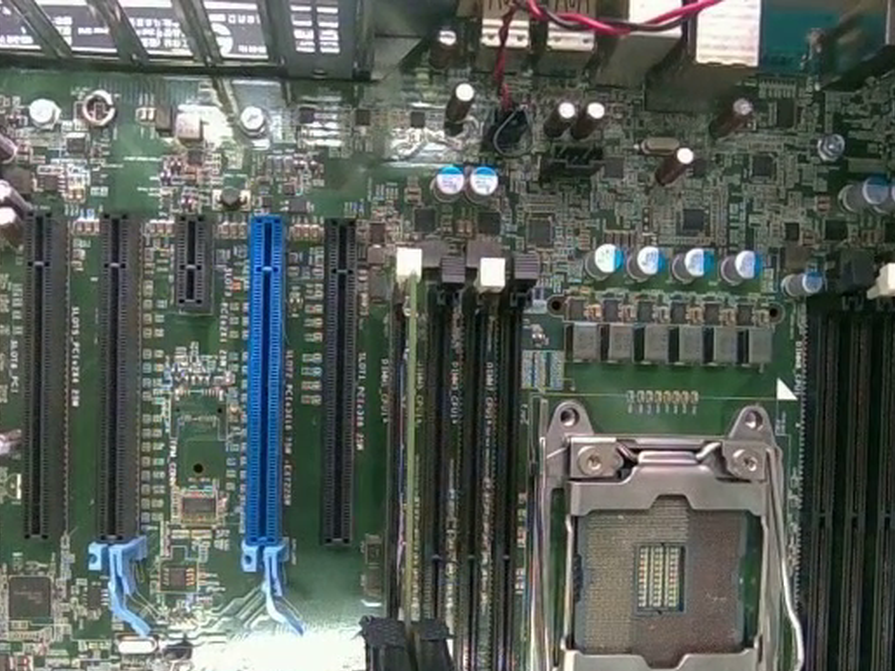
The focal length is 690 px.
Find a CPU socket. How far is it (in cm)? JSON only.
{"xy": [660, 602], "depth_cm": 20.1}
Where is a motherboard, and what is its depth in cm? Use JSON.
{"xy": [262, 366], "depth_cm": 19.0}
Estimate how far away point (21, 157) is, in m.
0.191
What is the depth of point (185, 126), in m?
0.192
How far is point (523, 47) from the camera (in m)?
0.184
